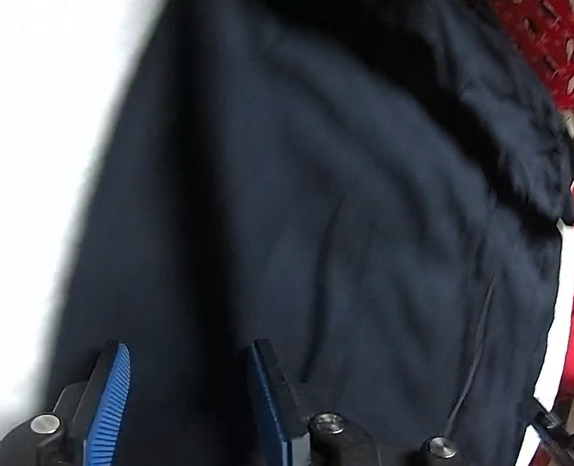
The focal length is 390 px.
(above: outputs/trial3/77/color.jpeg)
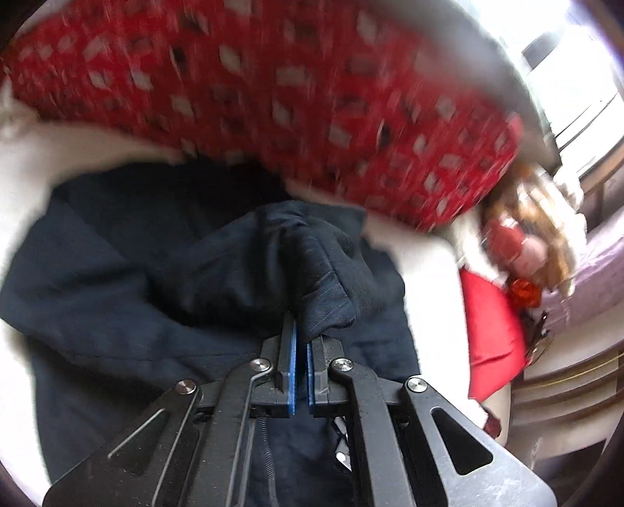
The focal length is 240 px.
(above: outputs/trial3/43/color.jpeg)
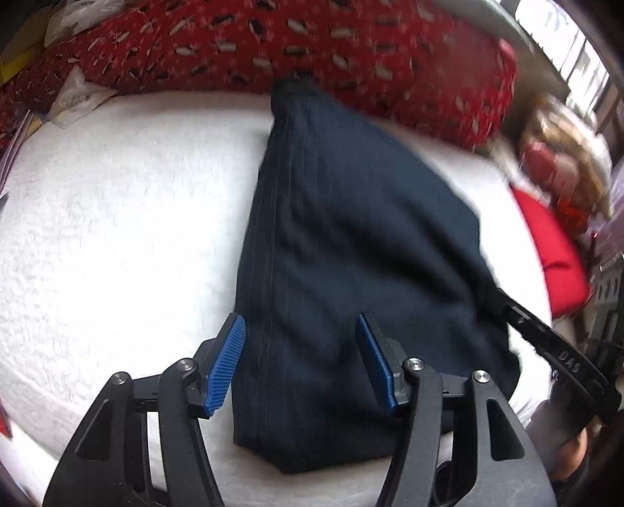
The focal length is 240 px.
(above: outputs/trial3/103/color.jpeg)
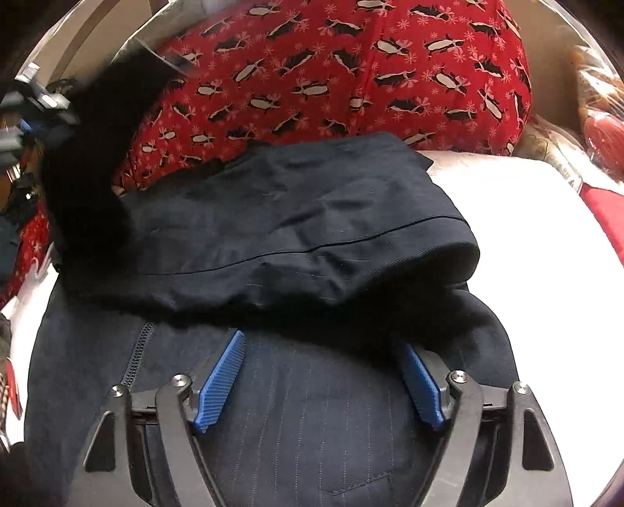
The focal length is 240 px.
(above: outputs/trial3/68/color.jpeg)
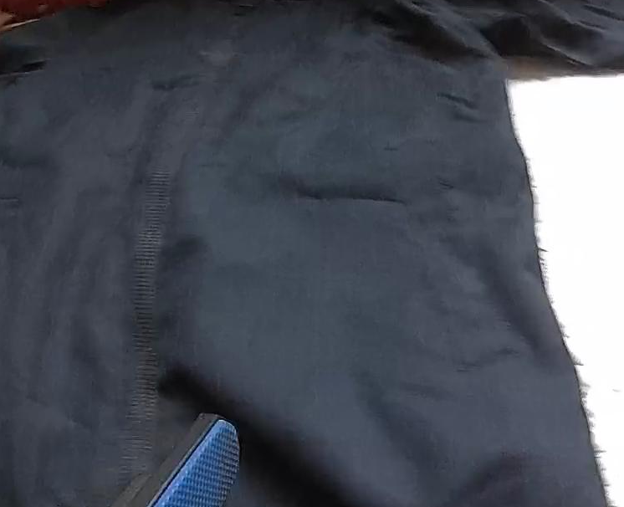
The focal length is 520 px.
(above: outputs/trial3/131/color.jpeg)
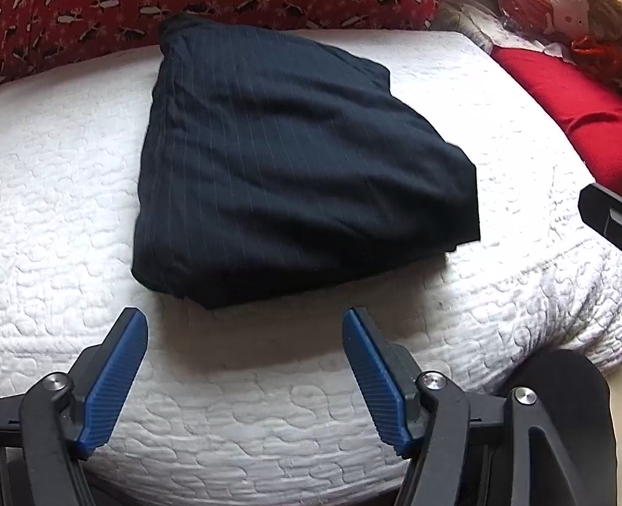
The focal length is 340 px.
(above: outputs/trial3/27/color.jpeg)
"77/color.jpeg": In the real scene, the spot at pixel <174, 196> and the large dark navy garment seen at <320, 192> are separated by 5.7 cm, point to point.
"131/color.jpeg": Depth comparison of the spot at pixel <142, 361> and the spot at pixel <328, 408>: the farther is the spot at pixel <142, 361>.
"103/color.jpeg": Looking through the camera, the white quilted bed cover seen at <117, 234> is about 17.0 cm away.
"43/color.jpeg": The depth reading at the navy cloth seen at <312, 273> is 11.5 cm.
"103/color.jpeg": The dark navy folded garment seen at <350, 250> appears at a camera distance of 14.6 cm.
